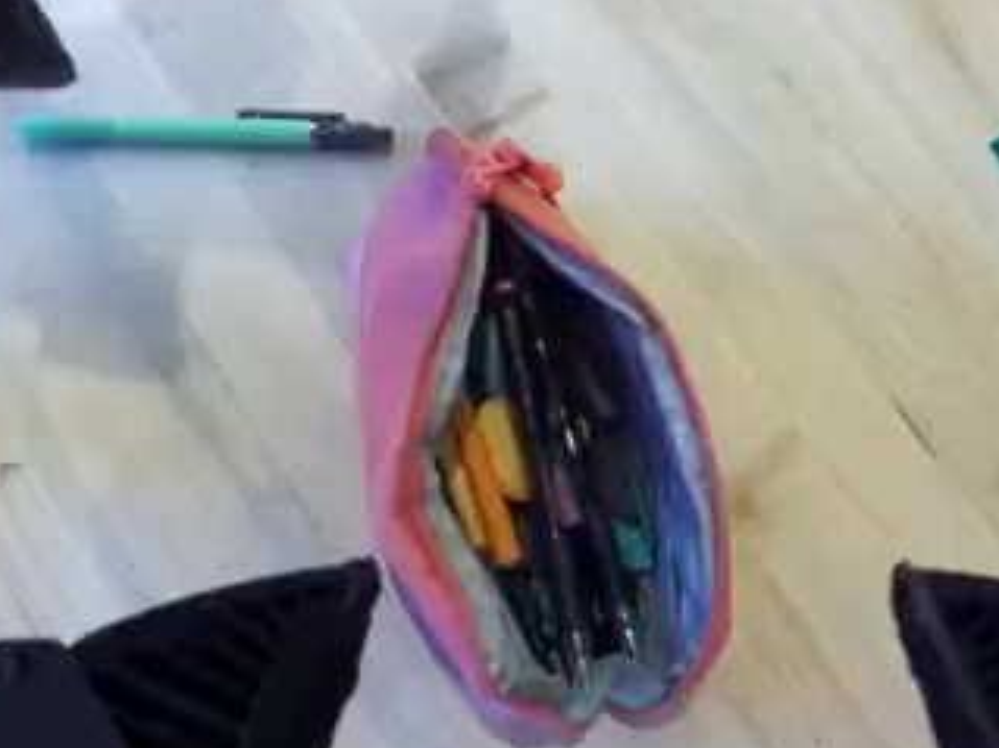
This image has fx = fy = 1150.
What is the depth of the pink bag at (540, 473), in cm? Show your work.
Physical span ≈ 20.5 cm
Opposite edges: (484, 138), (583, 730)
Span in pixels = √((583 - 484)² + (730 - 138)²) = 600 px
Depth = focal length · physical span / span in pixels = 1150 · 20.5 / 600 = 39.3 cm
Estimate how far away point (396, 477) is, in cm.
36.5
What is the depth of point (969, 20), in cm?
55.2
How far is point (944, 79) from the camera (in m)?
0.540
